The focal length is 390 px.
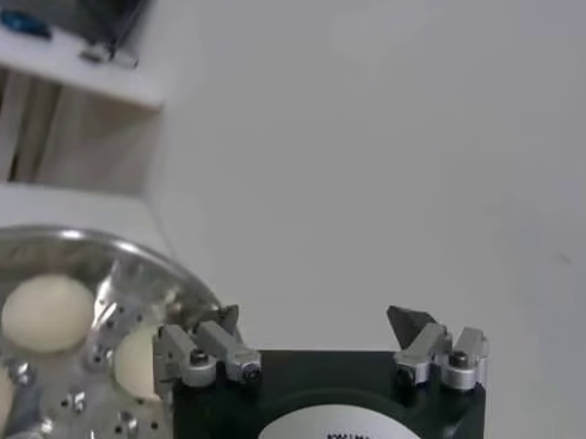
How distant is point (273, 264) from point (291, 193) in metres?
0.11

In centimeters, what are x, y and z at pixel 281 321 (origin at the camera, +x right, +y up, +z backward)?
(-1.8, -15.2, -58.2)

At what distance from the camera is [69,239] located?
15.75 inches

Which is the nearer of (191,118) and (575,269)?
(575,269)

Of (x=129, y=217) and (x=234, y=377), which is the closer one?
(x=234, y=377)

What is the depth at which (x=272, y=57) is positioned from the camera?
62.9cm

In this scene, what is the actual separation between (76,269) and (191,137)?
1.393 feet

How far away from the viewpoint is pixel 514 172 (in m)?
0.37

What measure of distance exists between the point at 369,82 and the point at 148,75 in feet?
2.14

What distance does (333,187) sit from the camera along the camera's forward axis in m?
0.53

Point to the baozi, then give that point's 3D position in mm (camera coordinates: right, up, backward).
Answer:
[47, 313], at (-228, -87, -361)

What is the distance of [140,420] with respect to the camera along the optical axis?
0.36 meters

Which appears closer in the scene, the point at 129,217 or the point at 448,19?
the point at 448,19

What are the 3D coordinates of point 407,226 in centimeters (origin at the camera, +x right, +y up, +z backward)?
(13.1, -0.8, -44.6)

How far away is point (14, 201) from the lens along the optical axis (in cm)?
70.7

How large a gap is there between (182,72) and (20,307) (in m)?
0.62

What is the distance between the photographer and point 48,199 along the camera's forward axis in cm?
75.4

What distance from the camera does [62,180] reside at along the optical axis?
137.3cm
